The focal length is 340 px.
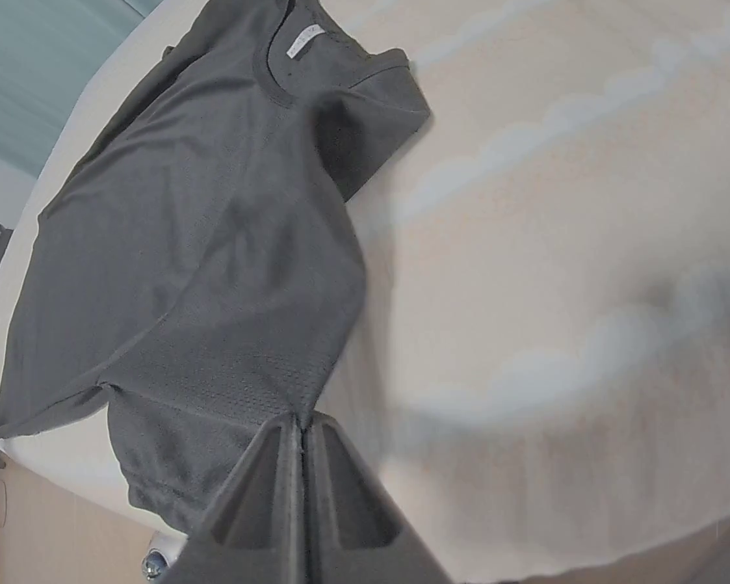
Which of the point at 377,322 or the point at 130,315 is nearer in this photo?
the point at 377,322

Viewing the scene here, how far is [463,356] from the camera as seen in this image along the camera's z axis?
104 millimetres

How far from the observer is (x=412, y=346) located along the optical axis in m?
0.113

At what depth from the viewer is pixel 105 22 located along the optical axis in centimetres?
94.8

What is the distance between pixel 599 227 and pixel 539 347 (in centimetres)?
4.1

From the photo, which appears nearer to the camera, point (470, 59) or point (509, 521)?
point (509, 521)

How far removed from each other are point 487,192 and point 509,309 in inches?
1.66

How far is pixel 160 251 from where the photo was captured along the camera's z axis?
0.664 feet

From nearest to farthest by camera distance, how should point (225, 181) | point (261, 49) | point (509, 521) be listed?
point (509, 521)
point (225, 181)
point (261, 49)

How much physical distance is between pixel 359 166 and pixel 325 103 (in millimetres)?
32

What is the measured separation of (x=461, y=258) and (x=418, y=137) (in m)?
0.059

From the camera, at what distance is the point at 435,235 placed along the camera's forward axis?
121mm

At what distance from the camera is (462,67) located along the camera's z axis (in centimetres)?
13.6

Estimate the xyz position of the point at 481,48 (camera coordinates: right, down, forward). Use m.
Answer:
(0.061, -0.111, 0.134)

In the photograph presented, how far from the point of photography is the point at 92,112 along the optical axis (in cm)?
56.1

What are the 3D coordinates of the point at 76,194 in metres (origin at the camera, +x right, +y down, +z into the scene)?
(-0.384, -0.124, 0.334)

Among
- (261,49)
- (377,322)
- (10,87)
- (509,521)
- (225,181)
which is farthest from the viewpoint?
(10,87)

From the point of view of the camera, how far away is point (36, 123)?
127.2 cm

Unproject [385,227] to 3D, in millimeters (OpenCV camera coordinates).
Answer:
(8, -25, 131)

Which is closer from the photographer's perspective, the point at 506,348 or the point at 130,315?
the point at 506,348

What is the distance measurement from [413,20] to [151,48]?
65.2 centimetres

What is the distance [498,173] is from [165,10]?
1.066 meters

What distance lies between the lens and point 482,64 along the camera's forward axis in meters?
0.132
